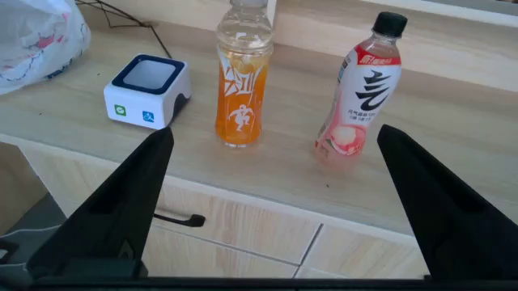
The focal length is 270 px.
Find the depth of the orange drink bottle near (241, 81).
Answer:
31.3 cm
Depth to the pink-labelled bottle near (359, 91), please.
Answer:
28.1 cm
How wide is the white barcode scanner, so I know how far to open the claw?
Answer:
12.2 cm
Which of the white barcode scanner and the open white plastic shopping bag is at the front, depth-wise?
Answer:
The white barcode scanner
